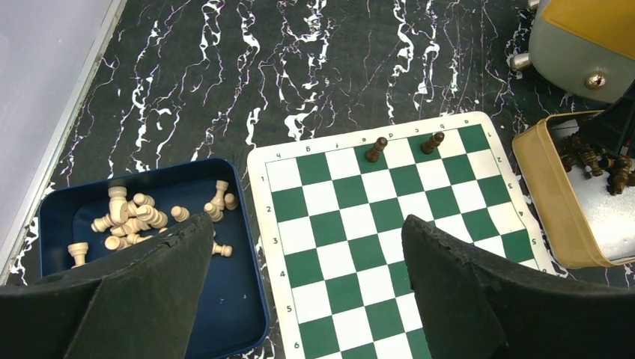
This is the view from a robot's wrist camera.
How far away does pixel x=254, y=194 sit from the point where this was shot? Approximately 37.5 cm.
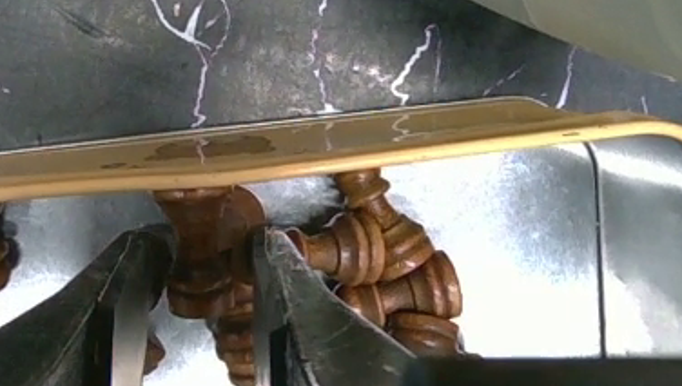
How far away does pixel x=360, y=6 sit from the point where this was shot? Approximately 18.4 cm.
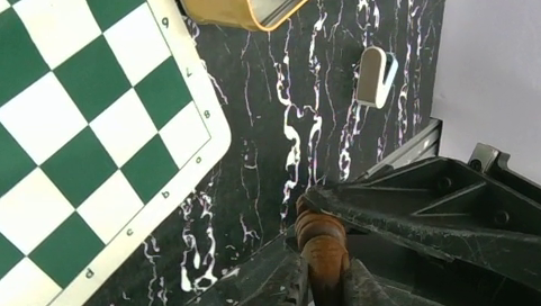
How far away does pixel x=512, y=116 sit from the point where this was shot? Approximately 73.1 cm.
